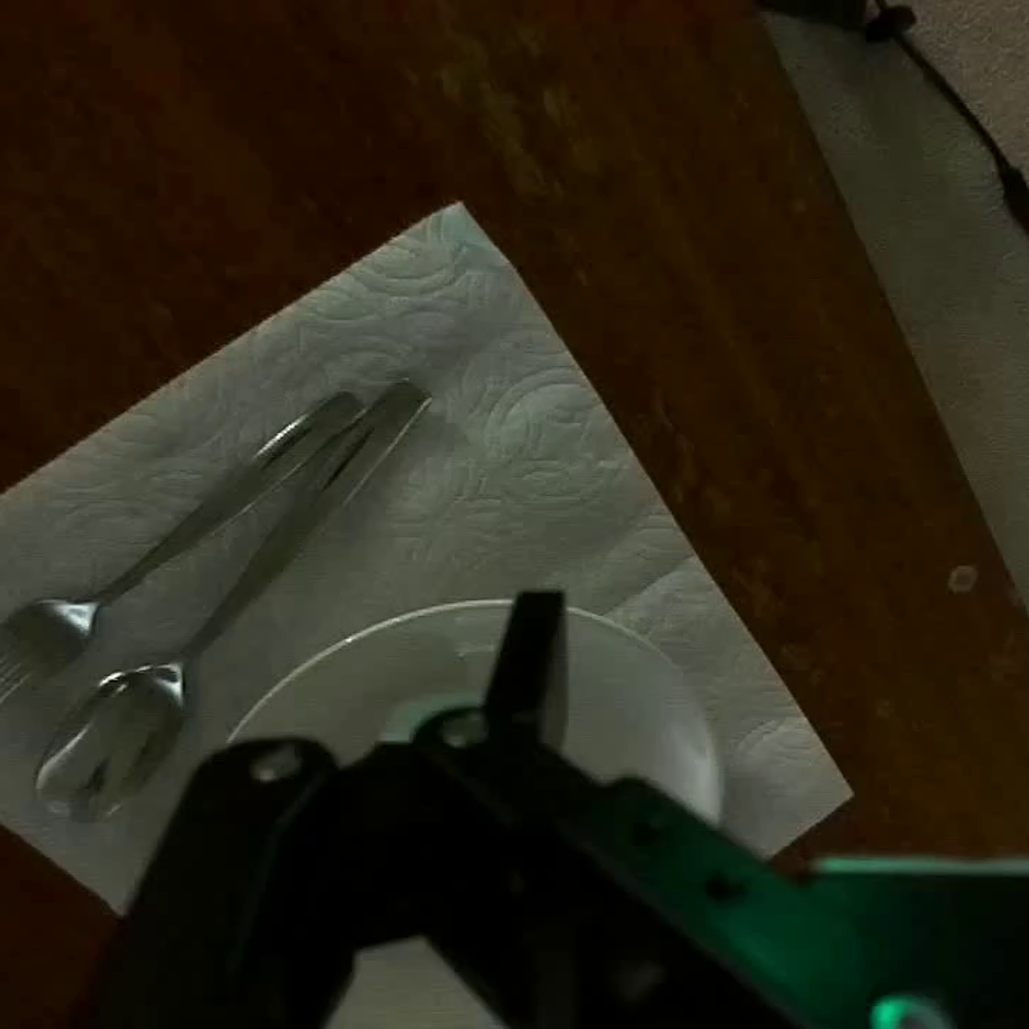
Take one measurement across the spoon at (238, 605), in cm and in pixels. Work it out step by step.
Actual span ≈ 21.4 cm
Edges: (50, 809), (428, 401)
Span in pixels = √((428 - 50)² + (809 - 401)²) = 556 px
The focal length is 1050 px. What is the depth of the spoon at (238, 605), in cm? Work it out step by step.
Depth = focal length · actual span / span in pixels = 1050 · 21.4 / 556 = 40.4 cm
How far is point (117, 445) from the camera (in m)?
0.365
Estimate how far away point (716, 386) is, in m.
0.425
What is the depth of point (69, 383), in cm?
35.4
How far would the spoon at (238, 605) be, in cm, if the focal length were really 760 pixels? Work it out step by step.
Depth = focal length · actual span / span in pixels = 760 · 21.4 / 556 = 29.3 cm
